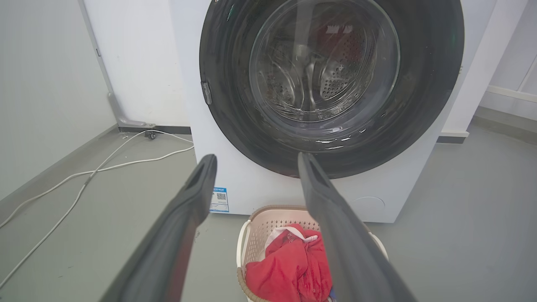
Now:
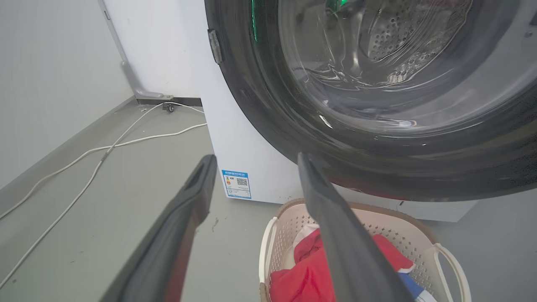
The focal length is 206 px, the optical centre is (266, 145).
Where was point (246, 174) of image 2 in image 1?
[225, 189]
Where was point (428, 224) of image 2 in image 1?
[372, 225]
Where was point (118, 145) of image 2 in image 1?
[100, 170]
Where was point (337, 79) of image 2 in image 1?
[292, 115]
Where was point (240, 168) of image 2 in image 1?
[220, 184]
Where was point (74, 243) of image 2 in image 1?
[61, 260]
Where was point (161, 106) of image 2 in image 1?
[143, 134]
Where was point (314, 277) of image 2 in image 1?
[280, 265]
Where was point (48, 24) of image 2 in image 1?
[46, 60]
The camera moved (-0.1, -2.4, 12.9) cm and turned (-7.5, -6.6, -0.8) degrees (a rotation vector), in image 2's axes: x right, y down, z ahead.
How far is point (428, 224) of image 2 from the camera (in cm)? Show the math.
Match in image 1: (372, 225)
Lens distortion: too large to triangulate
Estimated depth ~ 52.7 cm
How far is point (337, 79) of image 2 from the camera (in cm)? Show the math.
Match in image 1: (292, 115)
Lens distortion: small
Without the rotation = (292, 115) rotated by (7.5, 6.6, 0.8) degrees = (318, 86)
Shift in x = 318 - 337 = -19 px
Pixels from centre = 318 - 266 = 52 px
Depth = (focal length * move right - pixels from centre * move ahead) / shift = (206 * (-0.1) - 52 * 12.9) / (-19) = (-20.6 - 670.8) / (-19) = -691.4 / (-19) = 36.4 cm
